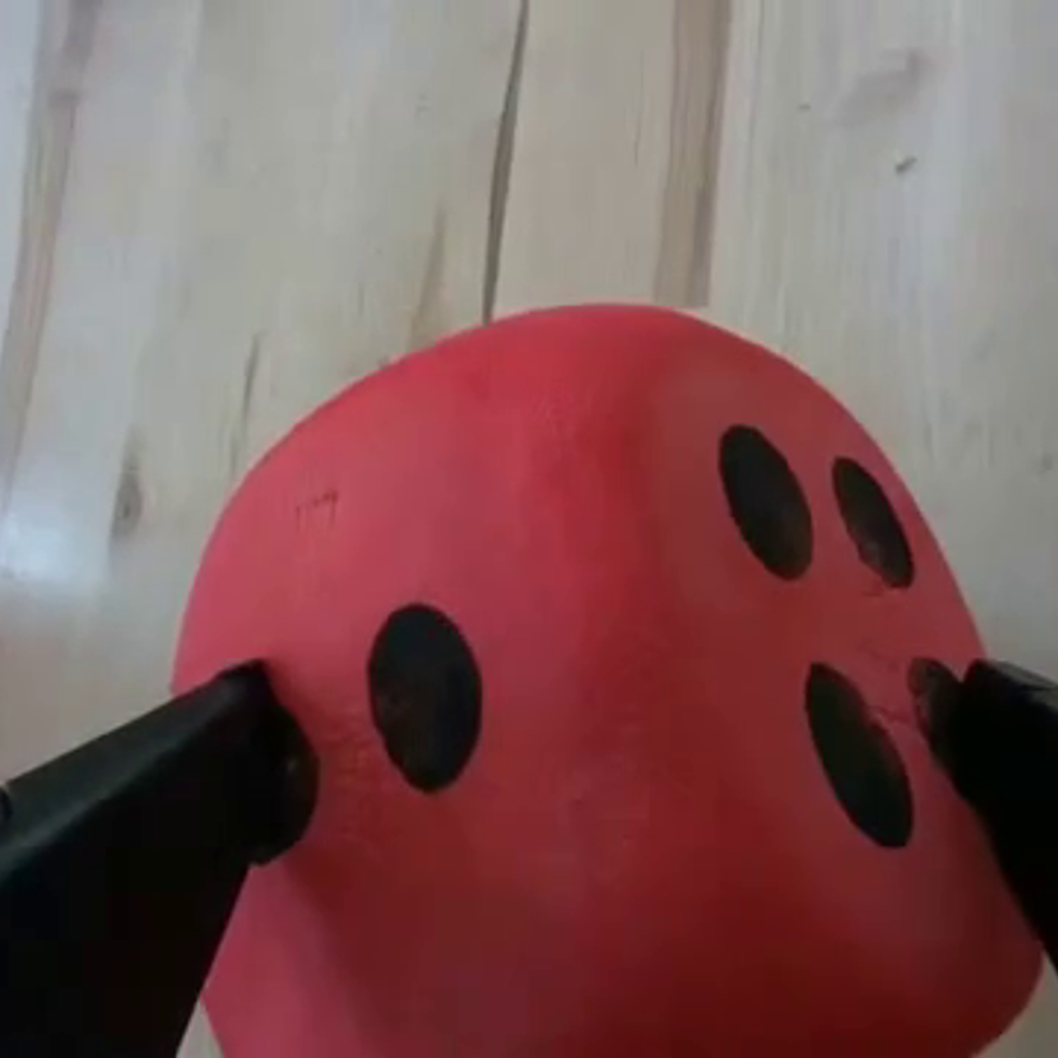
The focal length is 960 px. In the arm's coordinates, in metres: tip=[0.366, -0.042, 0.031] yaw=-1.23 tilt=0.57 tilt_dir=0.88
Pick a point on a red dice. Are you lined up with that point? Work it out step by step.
Red dice: at (577, 577)
Spot straight below the gripper: (625, 703)
Error right in the image ≈ 0.001 m
Error up in the image ≈ 0.012 m
Image right, in the arm's axes = (cos(yaw), sin(yaw)) = (cos(-1.23), sin(-1.23)) = (0.334, -0.942)
Image up, in the arm's axes = (-sin(yaw), cos(yaw)) = (0.942, 0.334)
Move = error right × image right + error up × image up = 0.001 × (0.334, -0.942) + 0.012 × (0.942, 0.334) = (0.012, 0.003) m
Goal = tip + move = (0.366, -0.042) + (0.012, 0.003) = (0.378, -0.039) m
Length of the move = √(0.012² + 0.003²) = 0.012 m
Lined up (within 0.02 m)? 0.012 < 0.02, so yes
